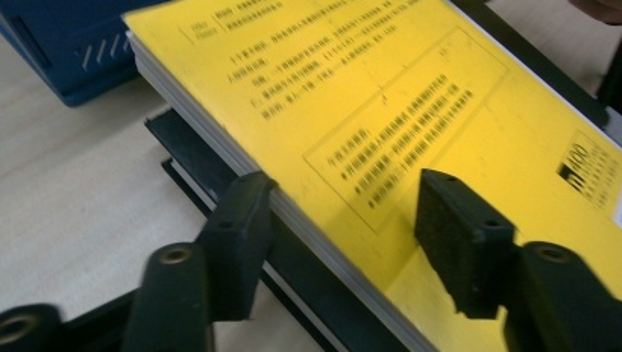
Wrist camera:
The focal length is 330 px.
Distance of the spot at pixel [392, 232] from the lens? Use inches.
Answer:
3.7
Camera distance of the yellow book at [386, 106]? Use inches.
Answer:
4.6
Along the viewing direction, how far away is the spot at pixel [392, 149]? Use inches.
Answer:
4.2
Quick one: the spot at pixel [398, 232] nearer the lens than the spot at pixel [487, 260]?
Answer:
No.
